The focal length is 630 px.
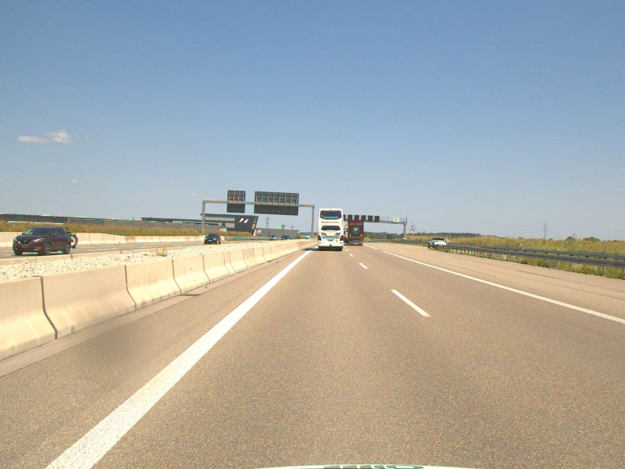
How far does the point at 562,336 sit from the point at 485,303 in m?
4.68

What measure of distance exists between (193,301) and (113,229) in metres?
70.3

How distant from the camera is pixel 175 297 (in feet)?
50.1

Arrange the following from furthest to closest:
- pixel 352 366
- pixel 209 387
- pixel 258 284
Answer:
1. pixel 258 284
2. pixel 352 366
3. pixel 209 387

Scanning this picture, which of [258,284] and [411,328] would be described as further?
[258,284]

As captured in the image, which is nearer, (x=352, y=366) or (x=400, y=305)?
(x=352, y=366)

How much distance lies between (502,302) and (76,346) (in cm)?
961

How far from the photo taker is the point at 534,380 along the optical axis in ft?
21.8

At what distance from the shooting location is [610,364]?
7.50 metres

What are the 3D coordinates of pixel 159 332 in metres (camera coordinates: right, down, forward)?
(-2.36, 1.43, 9.83)

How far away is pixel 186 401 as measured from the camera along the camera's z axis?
19.2 ft

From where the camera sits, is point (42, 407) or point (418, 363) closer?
point (42, 407)

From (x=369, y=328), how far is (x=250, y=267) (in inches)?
731

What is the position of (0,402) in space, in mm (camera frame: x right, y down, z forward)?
(-2787, 1429, 5774)

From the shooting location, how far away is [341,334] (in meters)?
9.75

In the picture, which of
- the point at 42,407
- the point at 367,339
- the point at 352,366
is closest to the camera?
the point at 42,407

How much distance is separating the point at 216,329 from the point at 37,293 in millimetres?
2685

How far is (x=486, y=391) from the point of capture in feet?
20.6

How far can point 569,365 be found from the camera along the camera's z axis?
7475mm

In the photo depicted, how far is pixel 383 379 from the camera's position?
6716mm

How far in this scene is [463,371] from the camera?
711 cm

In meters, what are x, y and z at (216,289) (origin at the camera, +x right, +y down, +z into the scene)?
(-2.61, 1.43, 17.29)

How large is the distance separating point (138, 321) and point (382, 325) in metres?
4.19
